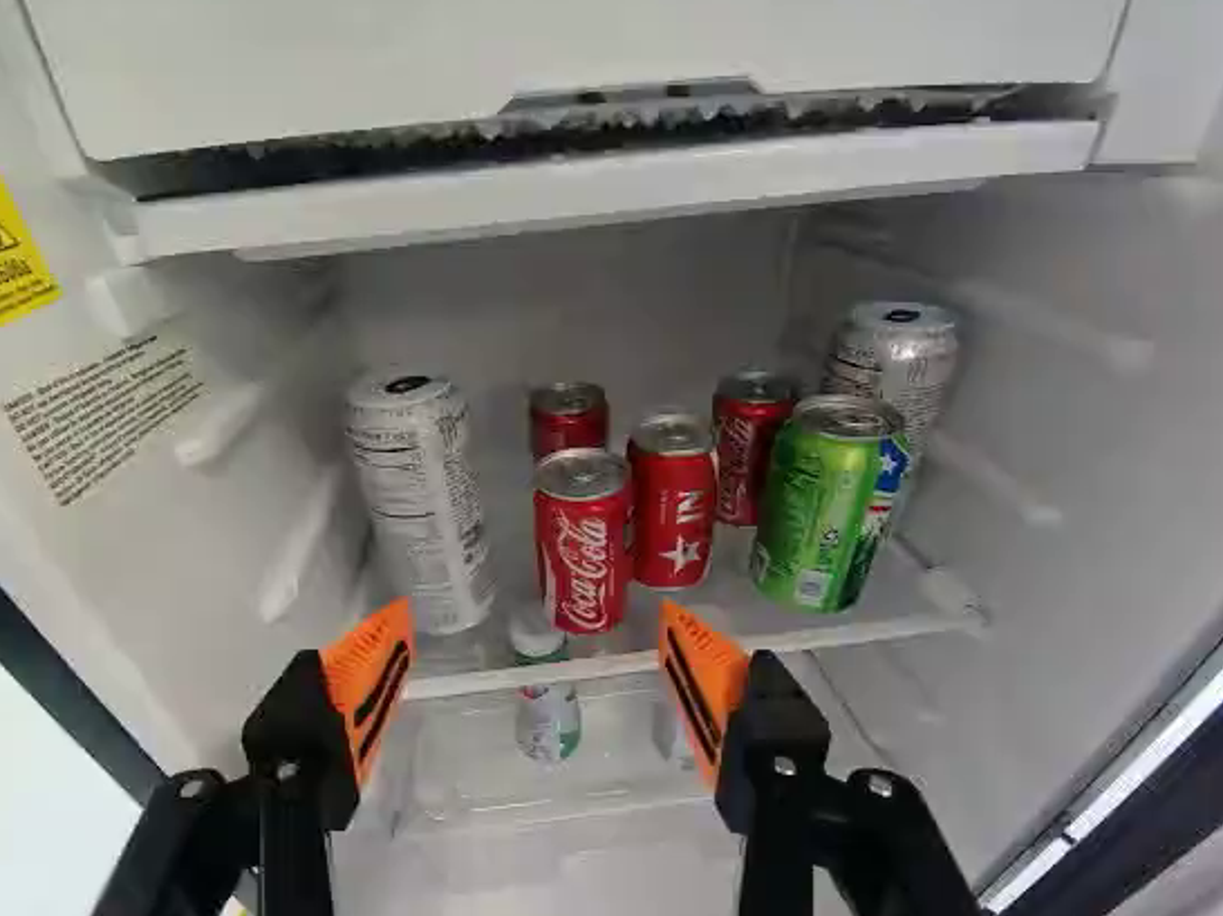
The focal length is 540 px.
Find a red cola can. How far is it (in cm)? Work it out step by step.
Pixel: (567, 410)
Edge pixels: (529, 422), (608, 422)
Apparent size = 608 - 529 = 79 px
True size ≈ 5.5 cm
Depth = focal length · true size / apparent size = 540 · 5.5 / 79 = 37.6 cm
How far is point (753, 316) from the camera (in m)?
0.485
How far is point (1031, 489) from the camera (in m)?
0.277
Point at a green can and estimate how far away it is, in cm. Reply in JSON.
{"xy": [841, 451], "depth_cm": 26.7}
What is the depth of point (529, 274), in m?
0.453
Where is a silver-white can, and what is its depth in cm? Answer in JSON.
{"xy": [408, 422], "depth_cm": 25.8}
